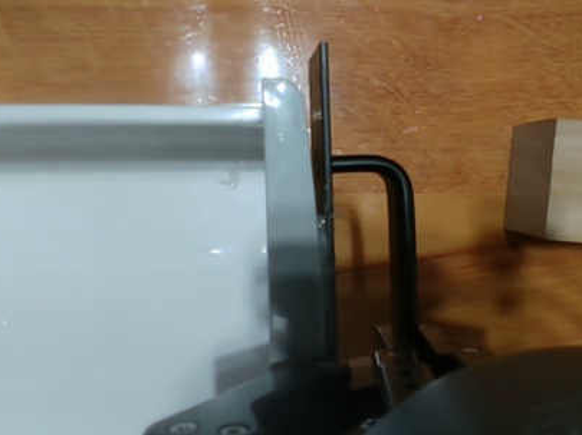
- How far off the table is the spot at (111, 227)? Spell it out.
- four inches
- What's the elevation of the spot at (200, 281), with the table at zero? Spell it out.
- four inches
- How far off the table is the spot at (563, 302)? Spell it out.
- zero inches
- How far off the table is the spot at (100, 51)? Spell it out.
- zero inches
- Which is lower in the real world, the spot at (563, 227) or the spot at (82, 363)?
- the spot at (563, 227)
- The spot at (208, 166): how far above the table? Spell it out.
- four inches
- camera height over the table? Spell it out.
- fourteen inches
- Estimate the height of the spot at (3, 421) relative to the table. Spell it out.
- four inches
